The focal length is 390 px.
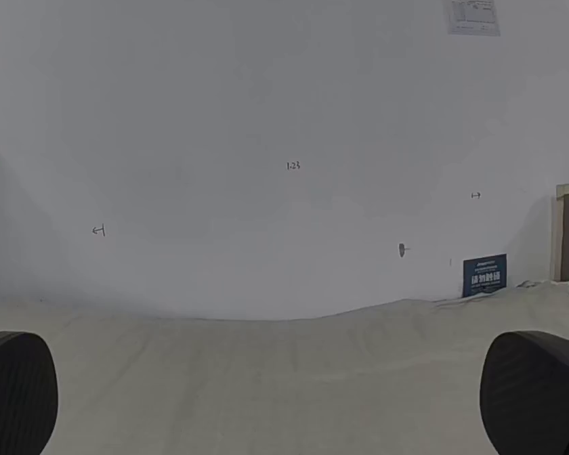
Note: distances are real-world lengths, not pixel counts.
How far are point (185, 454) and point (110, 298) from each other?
818 millimetres

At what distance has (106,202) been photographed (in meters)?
1.175

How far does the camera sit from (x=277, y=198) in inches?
46.68

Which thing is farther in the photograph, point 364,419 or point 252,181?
point 252,181

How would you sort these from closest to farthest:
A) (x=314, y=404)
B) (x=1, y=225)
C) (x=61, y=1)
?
(x=314, y=404)
(x=61, y=1)
(x=1, y=225)

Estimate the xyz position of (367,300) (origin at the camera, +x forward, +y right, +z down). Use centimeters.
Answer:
(123.7, 26.8, 24.6)

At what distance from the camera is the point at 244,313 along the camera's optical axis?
4.035ft

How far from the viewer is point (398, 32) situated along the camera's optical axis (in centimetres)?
112.1

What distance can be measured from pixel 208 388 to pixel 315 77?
927mm

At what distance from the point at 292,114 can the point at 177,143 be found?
14.69 inches

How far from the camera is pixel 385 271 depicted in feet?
4.025

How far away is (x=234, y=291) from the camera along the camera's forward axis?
122.0 cm

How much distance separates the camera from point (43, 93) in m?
1.114

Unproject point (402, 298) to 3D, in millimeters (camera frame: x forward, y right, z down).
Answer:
(1246, 390, 248)

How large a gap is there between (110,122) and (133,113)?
0.295 ft

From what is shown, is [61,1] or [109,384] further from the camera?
[61,1]

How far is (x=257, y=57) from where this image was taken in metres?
1.121

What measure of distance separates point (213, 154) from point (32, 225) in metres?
0.716

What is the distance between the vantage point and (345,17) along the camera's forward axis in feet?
3.637

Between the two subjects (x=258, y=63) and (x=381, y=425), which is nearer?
(x=381, y=425)

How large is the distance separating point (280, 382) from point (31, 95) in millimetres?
1224

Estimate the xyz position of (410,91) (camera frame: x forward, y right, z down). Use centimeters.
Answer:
(115.1, 41.8, -43.0)

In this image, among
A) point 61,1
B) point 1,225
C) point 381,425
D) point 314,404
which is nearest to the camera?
point 381,425
